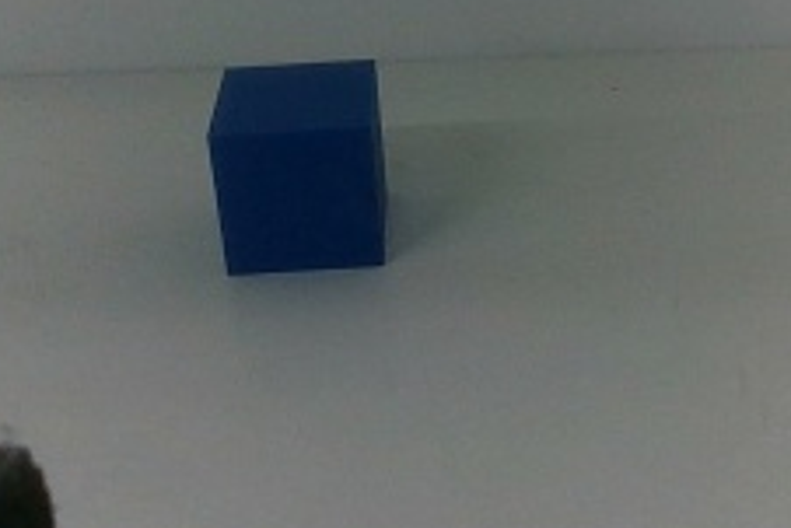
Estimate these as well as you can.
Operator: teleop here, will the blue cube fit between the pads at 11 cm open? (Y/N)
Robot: Y.
